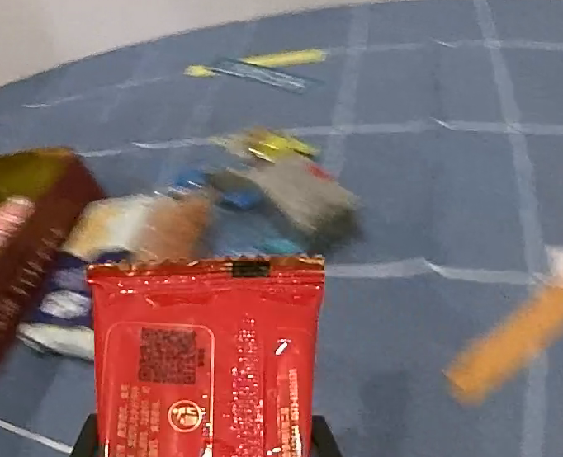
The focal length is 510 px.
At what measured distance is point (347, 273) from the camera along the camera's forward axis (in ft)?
0.863

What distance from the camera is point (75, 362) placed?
0.878 feet

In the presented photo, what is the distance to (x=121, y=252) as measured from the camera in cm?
30.2

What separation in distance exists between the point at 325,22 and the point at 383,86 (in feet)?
0.504

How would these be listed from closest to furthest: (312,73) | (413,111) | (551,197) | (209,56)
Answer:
(551,197), (413,111), (312,73), (209,56)

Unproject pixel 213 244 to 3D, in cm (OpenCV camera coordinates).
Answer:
(-4.1, 1.0, 30.6)

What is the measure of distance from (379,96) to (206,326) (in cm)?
31.1

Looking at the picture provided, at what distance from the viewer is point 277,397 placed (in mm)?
101

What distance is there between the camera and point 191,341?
104 mm

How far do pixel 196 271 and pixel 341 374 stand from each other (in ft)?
0.440

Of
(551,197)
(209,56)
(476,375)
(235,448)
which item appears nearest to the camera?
(235,448)

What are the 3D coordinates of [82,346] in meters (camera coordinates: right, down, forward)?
(-0.110, 0.065, 0.261)

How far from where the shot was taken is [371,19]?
478 mm

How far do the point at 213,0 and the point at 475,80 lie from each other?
1.093ft

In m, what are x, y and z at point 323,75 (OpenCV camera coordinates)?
(0.038, -0.131, 0.420)

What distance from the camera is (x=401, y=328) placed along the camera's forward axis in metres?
0.231

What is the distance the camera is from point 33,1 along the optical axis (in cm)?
59.1

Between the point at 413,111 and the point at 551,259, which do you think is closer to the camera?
the point at 551,259

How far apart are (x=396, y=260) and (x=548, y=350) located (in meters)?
0.092

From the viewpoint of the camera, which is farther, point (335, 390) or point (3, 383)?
point (3, 383)

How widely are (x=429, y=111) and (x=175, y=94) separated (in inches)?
9.68

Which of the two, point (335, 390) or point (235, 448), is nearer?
point (235, 448)

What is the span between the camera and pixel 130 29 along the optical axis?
0.605 m
